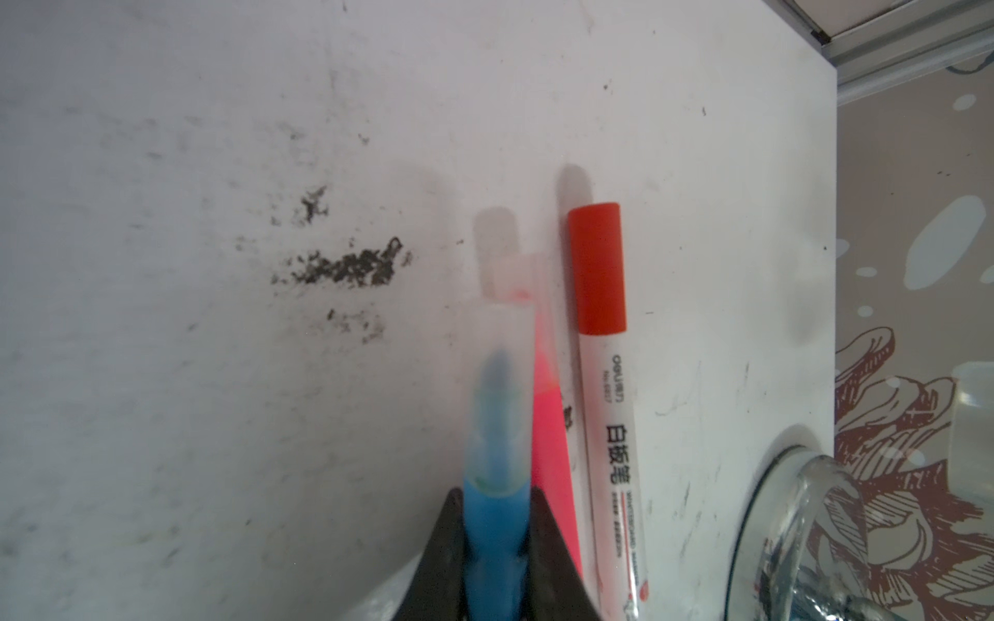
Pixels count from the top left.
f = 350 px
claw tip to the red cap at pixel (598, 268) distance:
7.1 centimetres.
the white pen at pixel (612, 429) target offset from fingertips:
3.9 centimetres right, 0.4 centimetres up, 2.1 centimetres forward.
